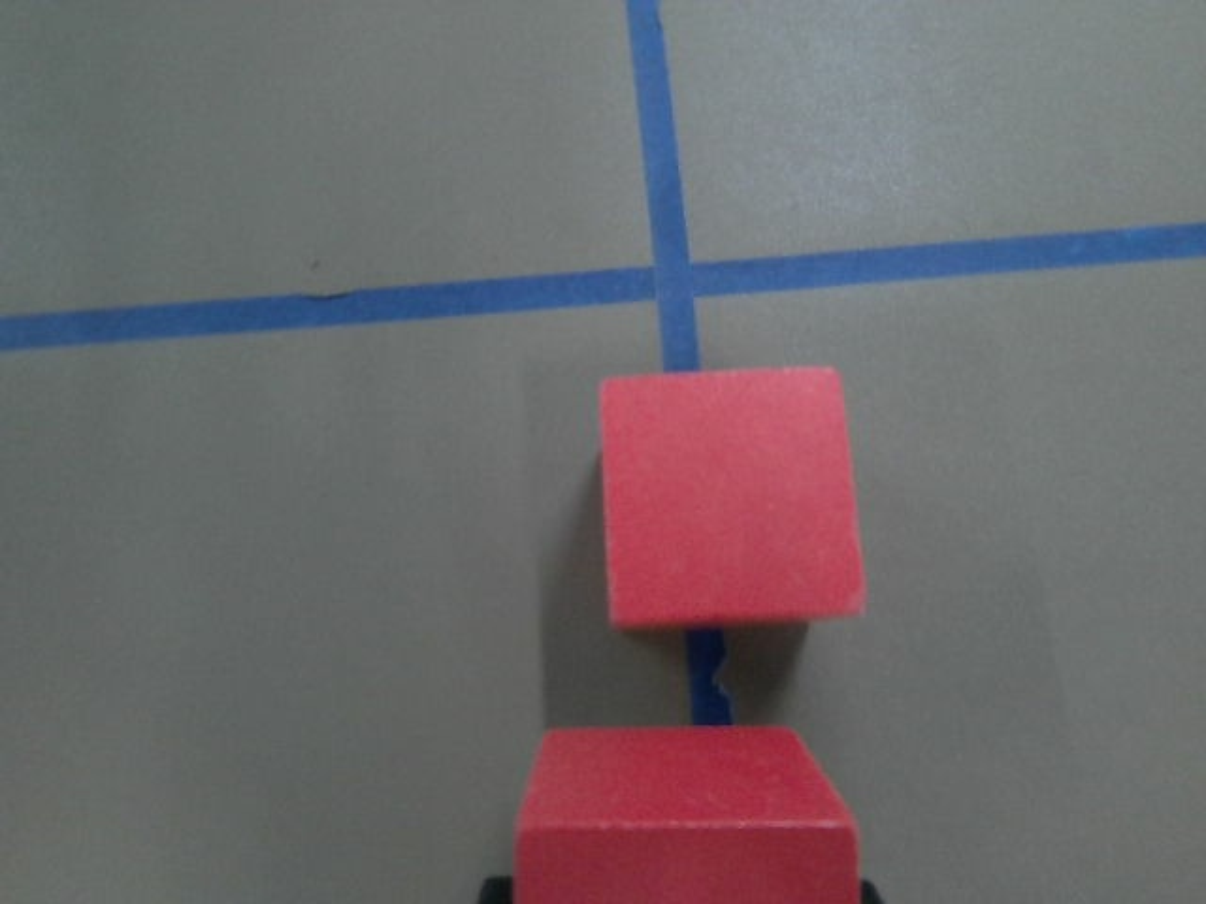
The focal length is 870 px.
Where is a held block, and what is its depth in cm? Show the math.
Location: (683, 816)
Edge pixels: (519, 814), (850, 814)
Span in the image = 850 − 519 = 331 px
Real span ≈ 5.1 cm
Distance from the camera = focal length × real span ÷ span in the image = 870 × 5.1 ÷ 331 = 13.4 cm
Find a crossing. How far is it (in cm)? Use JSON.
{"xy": [666, 285], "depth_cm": 23.8}
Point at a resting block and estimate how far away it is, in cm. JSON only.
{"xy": [730, 496], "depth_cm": 17.4}
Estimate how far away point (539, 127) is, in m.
0.250
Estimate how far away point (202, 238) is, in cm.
24.7
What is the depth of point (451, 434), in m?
0.231
